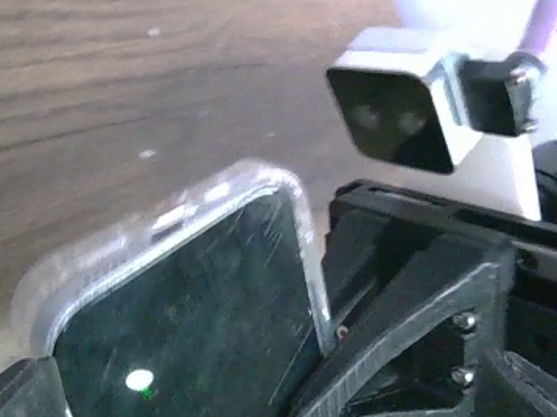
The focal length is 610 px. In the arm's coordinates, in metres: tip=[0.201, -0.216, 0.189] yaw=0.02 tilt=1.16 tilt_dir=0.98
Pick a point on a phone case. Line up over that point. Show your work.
Phone case: at (94, 265)
Spot straight below the gripper: (86, 401)
Gap right in the image: about -0.006 m
Gap up in the image: about 0.025 m
Image right, in the arm's axes = (cos(yaw), sin(yaw)) = (cos(0.02), sin(0.02)) = (1.000, 0.020)
Image up, in the arm's axes = (-sin(yaw), cos(yaw)) = (-0.020, 1.000)
Move = gap right * image right + gap up * image up = -0.006 * (1.000, 0.020) + 0.025 * (-0.020, 1.000) = (-0.007, 0.025) m
New position = tip + move = (0.201, -0.216) + (-0.007, 0.025) = (0.194, -0.191) m
Length of the move = sqrt((-0.007)^2 + 0.025^2) = 0.026 m
Lined up already (within 0.02 m)? 0.026 >= 0.02, so no
